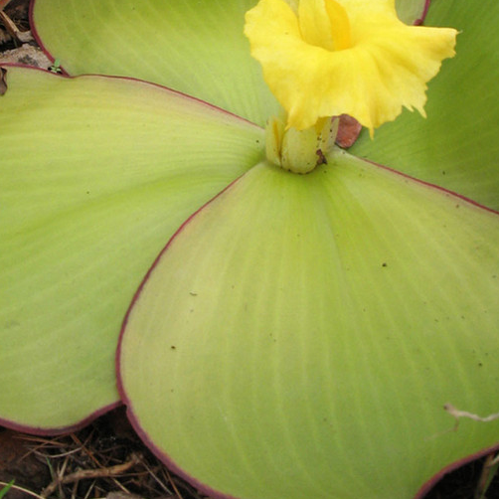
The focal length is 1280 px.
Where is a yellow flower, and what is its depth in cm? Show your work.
Location: (340, 49)
Endpoints: (245, 17), (429, 79)
Size in pixels = sqrt((429 - 245)^2 + (79 - 17)^2) = 194 px
Actual size ≈ 5.9 cm
Depth = focal length * actual size / size in pixels = 1280 * 5.9 / 194 = 38.9 cm
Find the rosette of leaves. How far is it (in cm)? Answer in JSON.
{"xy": [247, 243], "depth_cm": 41.1}
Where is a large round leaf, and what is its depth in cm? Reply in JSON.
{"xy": [334, 340], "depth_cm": 39.2}
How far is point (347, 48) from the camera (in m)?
0.395
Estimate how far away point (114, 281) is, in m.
0.413
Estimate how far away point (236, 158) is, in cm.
43.8
